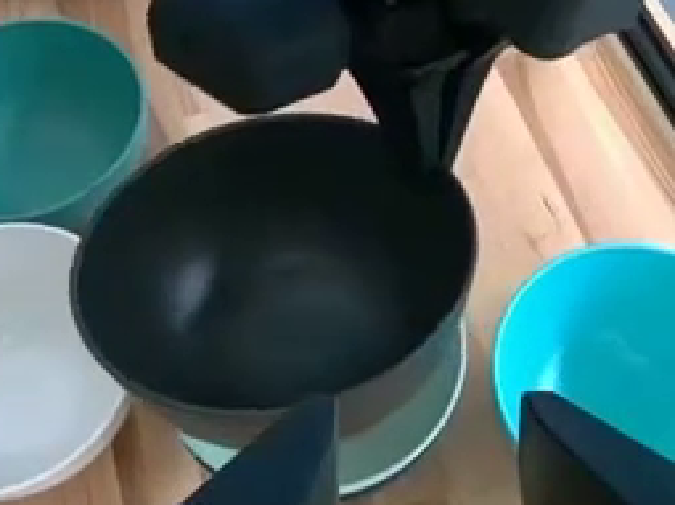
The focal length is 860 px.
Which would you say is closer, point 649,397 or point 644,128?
point 649,397

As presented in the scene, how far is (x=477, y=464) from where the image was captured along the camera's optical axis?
1.585ft

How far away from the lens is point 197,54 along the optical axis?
10.36 inches

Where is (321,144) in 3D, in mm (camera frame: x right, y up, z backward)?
(-6, 45, -364)

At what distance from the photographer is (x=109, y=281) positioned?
0.332m

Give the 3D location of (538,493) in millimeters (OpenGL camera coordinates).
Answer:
(23, -27, -95)

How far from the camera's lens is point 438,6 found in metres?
0.285

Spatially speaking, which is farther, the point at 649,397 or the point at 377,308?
the point at 649,397

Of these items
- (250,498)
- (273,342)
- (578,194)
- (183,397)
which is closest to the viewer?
(250,498)

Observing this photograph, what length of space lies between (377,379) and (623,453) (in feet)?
0.629

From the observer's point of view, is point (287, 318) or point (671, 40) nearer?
point (287, 318)

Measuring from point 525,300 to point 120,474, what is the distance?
24.4cm

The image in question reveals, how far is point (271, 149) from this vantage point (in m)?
0.367

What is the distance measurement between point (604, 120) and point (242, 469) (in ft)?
1.853

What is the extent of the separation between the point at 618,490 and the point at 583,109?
56.2 centimetres

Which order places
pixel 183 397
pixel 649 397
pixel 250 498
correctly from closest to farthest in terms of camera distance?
pixel 250 498 < pixel 183 397 < pixel 649 397

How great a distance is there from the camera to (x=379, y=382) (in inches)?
10.87

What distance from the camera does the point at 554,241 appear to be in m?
0.553

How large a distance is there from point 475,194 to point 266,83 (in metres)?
0.336

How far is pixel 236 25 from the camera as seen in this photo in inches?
9.98

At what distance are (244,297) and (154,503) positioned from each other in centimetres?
17.7

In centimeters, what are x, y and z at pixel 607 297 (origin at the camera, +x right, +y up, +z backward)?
(15.1, -2.5, -47.9)

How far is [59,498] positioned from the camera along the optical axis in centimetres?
47.8
